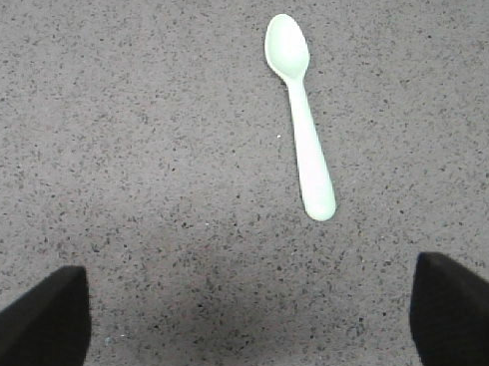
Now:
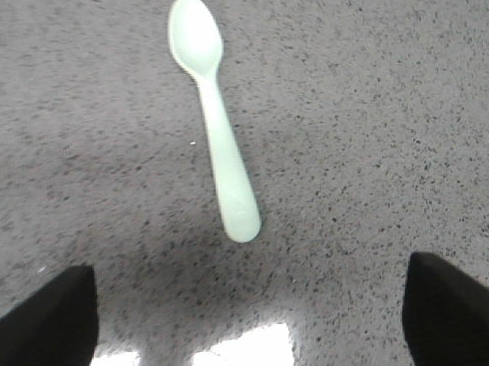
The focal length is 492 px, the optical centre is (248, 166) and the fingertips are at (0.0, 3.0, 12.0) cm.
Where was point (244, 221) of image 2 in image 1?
[323, 204]
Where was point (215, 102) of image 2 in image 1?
[301, 101]
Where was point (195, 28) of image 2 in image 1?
[287, 40]
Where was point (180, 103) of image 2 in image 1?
[270, 101]
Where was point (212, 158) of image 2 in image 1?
[296, 148]
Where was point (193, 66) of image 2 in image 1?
[284, 71]
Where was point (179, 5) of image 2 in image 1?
[274, 21]
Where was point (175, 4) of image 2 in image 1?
[271, 20]
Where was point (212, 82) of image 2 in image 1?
[299, 85]
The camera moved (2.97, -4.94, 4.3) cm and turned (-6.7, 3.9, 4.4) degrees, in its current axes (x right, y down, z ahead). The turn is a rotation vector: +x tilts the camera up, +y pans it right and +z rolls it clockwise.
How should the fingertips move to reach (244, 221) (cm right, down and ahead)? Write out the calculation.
In image 1: (323, 204)
Lens distortion: small
Without the rotation = (323, 204) rotated by (6.7, -3.9, -4.4) degrees = (289, 142)
Disparity in y = 142 - 221 = -79 px
Pixels from centre = 142 - 166 = -24 px
Depth = (focal length * move down - pixels from centre * move ahead) / disparity = (492 * (-4.94) - (-24) * 4.3) / (-79) = (-2430.48 - (-103.2)) / (-79) = -2327.28 / (-79) = 29.5 cm
Right of the camera = (x - centre x) * depth / focal length = (244 - 248) * 29.5 / 492 = -0.2 cm
Down from the camera = (y - centre y) * depth / focal length = (221 - 166) * 29.5 / 492 = 3.3 cm
Offset = (right, down, depth) - fingertips = (-0.2, 3.3, 29.5) - (0.0, 3.0, 12.0) = (-0.2, 0.3, 17.5) cm
Between the fingers? no
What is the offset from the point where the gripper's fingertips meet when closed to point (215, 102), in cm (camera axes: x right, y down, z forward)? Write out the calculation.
In image 1: (301, 101)
Lens distortion: small
Without the rotation = (301, 101) rotated by (6.7, -3.9, -4.4) degrees = (261, 39)
Disparity in y = 39 - 102 = -63 px
Pixels from centre = 39 - 166 = -127 px
Depth = (focal length * move down - pixels from centre * move ahead) / disparity = (492 * (-4.94) - (-127) * 4.3) / (-63) = (-2430.48 - (-546.1)) / (-63) = -1884.38 / (-63) = 29.9 cm
Right of the camera = (x - centre x) * depth / focal length = (215 - 248) * 29.9 / 492 = -2.0 cm
Down from the camera = (y - centre y) * depth / focal length = (102 - 166) * 29.9 / 492 = -3.9 cm
Offset = (right, down, depth) - fingertips = (-2.0, -3.9, 29.9) - (0.0, 3.0, 12.0) = (-2.0, -6.9, 17.9) cm
Between the fingers? no
